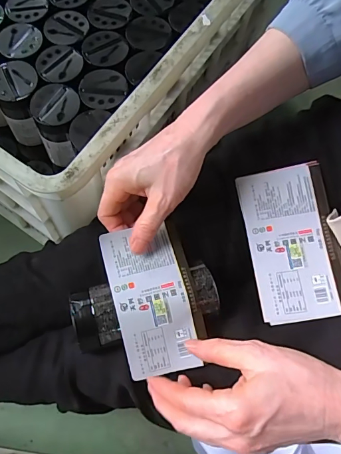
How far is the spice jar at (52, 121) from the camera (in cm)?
53.5
